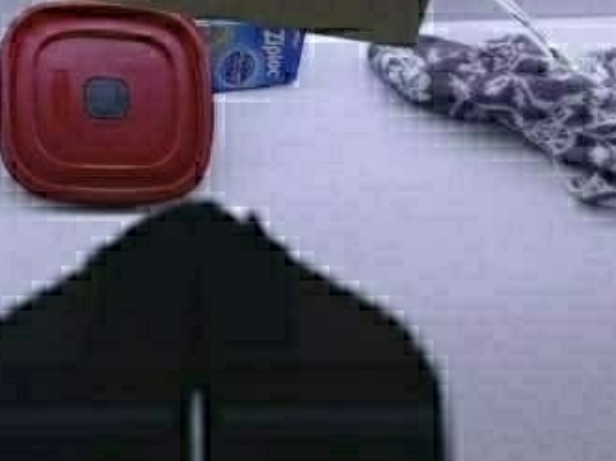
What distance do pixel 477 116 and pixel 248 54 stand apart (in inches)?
6.74

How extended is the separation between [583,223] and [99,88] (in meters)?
0.332

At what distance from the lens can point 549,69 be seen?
878 millimetres

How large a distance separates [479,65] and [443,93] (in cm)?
3.1

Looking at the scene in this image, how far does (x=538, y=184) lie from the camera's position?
86.3 cm

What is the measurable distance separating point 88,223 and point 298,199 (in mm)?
139

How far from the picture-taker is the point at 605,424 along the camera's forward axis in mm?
707

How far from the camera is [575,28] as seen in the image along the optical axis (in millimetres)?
1046

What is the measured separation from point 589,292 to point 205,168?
9.92 inches

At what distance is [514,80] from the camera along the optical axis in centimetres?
87.6

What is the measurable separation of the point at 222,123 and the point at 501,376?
0.857 ft

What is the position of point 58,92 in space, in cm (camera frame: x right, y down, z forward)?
(-15.8, -8.8, 77.5)

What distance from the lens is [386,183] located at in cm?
83.1

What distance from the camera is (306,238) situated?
0.773 metres

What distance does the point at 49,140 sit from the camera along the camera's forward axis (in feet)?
2.488

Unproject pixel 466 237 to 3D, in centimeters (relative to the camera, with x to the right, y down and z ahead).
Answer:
(10.1, 0.4, 80.6)

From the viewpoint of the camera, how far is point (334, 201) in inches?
31.75

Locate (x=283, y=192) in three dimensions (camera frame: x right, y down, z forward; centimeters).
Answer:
(-1.6, -2.5, 80.3)
